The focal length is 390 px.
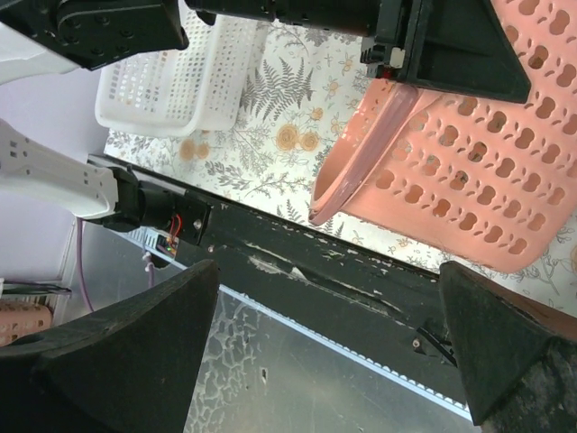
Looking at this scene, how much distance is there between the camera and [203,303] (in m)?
0.137

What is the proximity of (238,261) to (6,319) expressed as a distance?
560 millimetres

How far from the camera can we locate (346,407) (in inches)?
18.82

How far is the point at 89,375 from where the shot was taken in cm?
7.6

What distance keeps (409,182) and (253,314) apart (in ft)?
1.262

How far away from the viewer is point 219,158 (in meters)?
0.654

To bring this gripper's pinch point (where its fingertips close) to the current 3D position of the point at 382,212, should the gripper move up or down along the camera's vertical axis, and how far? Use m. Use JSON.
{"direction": "up", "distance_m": 0.023}

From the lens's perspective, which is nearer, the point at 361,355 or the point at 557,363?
the point at 557,363

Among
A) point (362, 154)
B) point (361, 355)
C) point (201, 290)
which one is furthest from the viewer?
point (361, 355)

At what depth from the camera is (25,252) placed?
0.853m

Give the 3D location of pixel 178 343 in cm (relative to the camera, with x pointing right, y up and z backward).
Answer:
(-3.2, -3.7, -11.6)

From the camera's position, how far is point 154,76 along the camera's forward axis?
0.766m

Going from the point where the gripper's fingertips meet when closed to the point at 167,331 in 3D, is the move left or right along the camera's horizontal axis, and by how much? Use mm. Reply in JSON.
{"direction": "left", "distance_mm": 48}

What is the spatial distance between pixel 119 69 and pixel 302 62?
339 millimetres

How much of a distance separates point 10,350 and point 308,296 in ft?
1.540

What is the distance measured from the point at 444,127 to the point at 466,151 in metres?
0.023

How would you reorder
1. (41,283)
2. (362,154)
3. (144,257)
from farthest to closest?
(41,283), (144,257), (362,154)

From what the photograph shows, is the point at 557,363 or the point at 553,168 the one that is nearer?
the point at 557,363

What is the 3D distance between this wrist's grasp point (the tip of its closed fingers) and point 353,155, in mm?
117

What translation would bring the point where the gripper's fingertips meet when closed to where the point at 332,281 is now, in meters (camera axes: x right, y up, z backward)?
(0.043, -0.066, -0.360)

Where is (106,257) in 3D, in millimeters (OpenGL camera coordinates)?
(-358, -82, -813)

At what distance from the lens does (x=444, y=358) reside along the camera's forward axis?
0.412 m

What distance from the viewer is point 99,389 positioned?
7.9 cm

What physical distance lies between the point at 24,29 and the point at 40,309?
849 mm

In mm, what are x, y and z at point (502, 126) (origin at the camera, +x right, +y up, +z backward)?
(143, 60, -246)

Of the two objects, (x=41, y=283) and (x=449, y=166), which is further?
(x=41, y=283)

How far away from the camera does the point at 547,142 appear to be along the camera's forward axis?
0.245m
